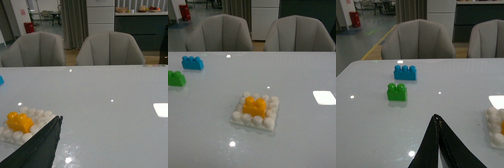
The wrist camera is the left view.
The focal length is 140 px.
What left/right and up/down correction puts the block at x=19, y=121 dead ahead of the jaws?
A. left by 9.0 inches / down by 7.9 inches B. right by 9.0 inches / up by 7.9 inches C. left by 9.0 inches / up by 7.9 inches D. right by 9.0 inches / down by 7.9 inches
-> A
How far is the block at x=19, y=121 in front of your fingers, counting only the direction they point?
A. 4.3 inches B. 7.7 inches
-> B
